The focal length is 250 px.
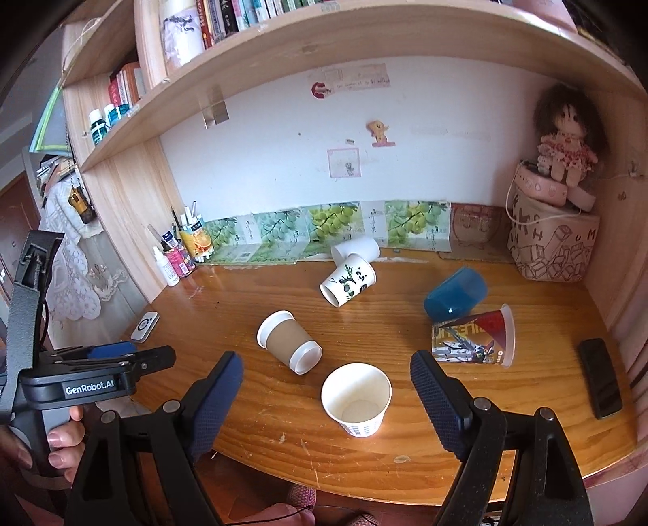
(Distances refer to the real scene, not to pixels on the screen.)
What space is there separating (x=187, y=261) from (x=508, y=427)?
0.801m

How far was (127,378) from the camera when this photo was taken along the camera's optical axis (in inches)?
4.12

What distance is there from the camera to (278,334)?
35.3cm

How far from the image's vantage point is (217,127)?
51.4 cm

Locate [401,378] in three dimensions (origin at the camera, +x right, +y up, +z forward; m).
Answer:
(0.104, -0.131, 0.325)

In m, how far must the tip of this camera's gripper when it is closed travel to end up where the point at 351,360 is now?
0.252

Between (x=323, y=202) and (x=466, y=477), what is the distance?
61.1 cm

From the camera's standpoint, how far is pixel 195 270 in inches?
27.58

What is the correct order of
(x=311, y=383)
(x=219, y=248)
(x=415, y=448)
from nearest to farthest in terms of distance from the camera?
(x=415, y=448), (x=311, y=383), (x=219, y=248)

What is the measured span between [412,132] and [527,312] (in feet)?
1.380

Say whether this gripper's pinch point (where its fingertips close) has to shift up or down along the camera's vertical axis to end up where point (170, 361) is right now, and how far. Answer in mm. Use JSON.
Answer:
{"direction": "down", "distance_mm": 26}

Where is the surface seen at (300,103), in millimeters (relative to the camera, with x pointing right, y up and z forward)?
(-61, 402, 442)

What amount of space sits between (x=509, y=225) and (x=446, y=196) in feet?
0.600

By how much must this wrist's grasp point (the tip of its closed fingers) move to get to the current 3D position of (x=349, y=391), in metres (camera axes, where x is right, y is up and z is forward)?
(0.025, -0.091, 0.153)

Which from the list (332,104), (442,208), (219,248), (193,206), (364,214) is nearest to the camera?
(332,104)

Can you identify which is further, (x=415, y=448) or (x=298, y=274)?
(x=298, y=274)

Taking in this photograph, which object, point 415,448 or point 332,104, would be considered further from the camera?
point 332,104

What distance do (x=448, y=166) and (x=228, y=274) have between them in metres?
0.602

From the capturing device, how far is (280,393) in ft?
1.122

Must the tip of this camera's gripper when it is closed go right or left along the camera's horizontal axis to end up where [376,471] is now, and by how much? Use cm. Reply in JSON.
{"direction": "right", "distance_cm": 5.6}

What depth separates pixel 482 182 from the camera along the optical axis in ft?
1.451

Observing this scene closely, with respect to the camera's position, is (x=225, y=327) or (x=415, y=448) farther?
(x=225, y=327)

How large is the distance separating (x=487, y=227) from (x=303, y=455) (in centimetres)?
59.8

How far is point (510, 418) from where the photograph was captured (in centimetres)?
6.2

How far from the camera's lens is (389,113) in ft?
1.360

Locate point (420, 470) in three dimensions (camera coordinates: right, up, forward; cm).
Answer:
(10.9, -21.6, 21.8)

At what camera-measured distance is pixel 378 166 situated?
0.499 m
